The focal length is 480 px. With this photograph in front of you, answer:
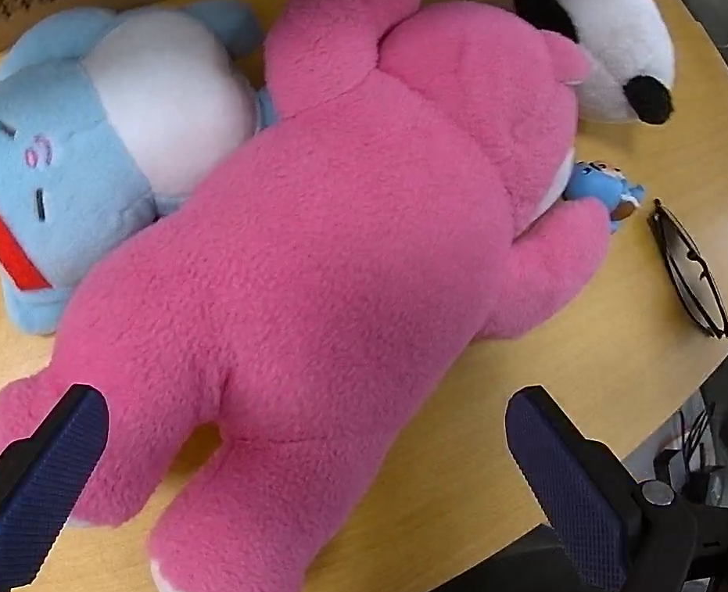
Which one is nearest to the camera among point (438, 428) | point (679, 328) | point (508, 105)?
point (508, 105)

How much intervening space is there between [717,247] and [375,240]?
0.43 m

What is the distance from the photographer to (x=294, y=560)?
180 millimetres

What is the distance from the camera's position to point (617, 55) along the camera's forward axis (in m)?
0.27

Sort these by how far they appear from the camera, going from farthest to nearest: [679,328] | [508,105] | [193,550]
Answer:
1. [679,328]
2. [508,105]
3. [193,550]

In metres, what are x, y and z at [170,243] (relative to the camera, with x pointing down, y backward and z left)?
(-0.019, -0.172, 0.073)

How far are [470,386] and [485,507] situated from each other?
0.08 metres

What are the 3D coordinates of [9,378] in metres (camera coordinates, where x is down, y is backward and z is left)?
(0.054, -0.219, 0.200)

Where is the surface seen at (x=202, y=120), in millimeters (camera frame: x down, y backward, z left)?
(-79, -197, 72)

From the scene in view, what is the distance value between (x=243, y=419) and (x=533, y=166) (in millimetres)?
185

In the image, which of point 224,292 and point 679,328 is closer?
point 224,292

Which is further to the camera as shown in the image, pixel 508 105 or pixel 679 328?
pixel 679 328

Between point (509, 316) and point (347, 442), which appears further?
point (509, 316)

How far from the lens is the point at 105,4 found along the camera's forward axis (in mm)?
259

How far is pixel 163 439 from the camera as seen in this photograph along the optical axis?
16.3 centimetres

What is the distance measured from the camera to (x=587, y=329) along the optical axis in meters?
0.33

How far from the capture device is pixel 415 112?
0.675 ft

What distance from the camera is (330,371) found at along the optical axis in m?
0.19

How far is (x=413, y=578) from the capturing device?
0.871ft

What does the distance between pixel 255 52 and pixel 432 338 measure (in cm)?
20.1

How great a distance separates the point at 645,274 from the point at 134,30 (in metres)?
0.41

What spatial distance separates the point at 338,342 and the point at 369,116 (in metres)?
0.10

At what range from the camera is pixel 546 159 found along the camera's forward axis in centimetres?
23.6
